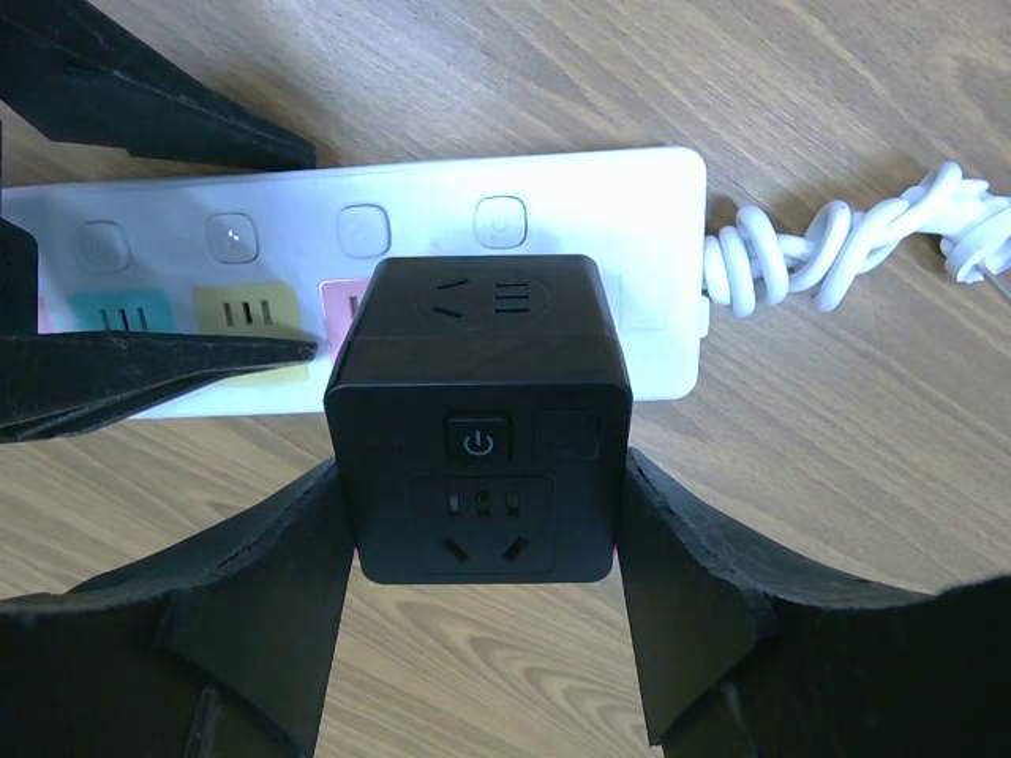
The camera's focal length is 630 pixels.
If pixel size alone were used to judge real size, would that method overestimate or underestimate the white power strip relative to the black cube adapter?
a: underestimate
b: overestimate
a
With a depth crop keeping only points farther than some threshold, which of the black cube adapter or the white power strip could be kept while the other is removed?
a: the white power strip
b: the black cube adapter
a
After turning the picture upside down, would the white power strip end up nearer the bottom edge than the black cube adapter?
a: no
b: yes
b
